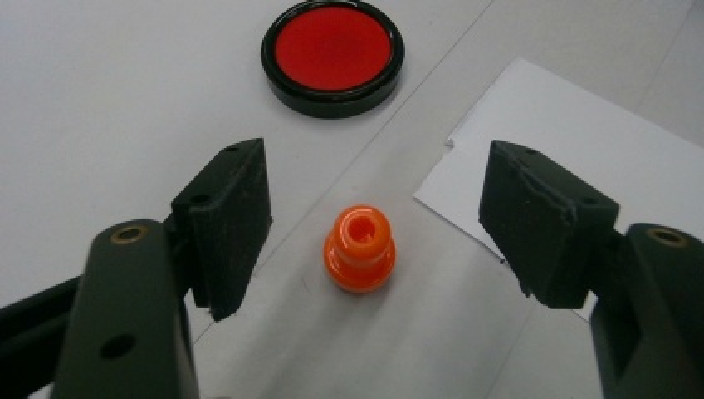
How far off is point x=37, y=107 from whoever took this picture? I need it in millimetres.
169 millimetres
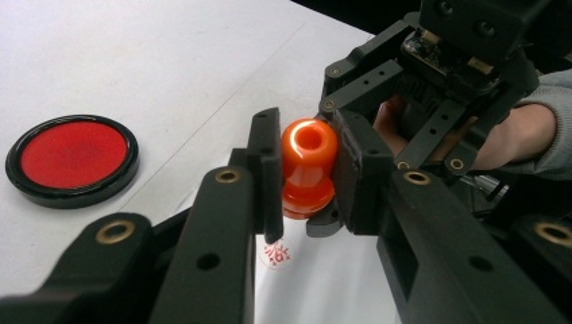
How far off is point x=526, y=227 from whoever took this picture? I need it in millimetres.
62 millimetres
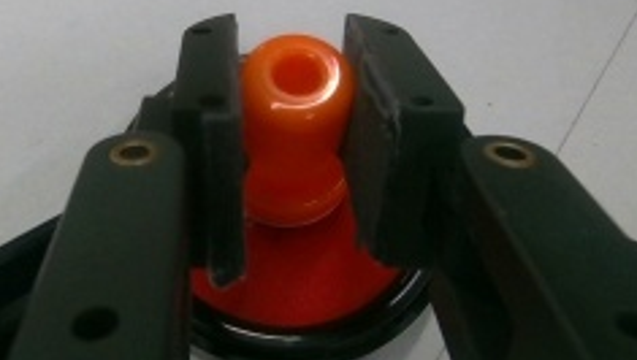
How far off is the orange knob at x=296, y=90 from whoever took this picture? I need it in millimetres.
99 millimetres
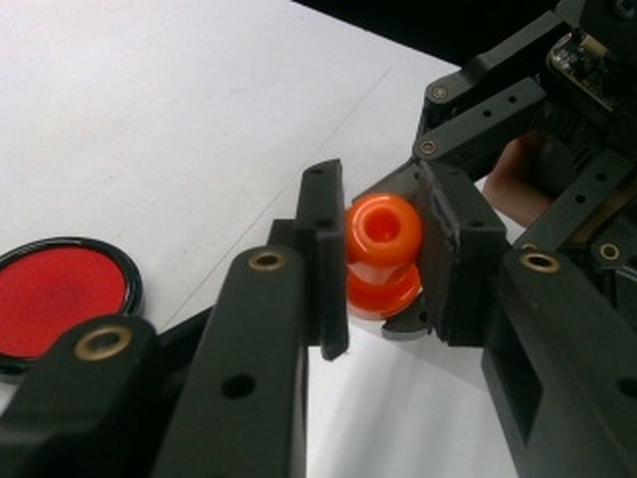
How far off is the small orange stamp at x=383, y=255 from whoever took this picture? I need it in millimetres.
99 millimetres
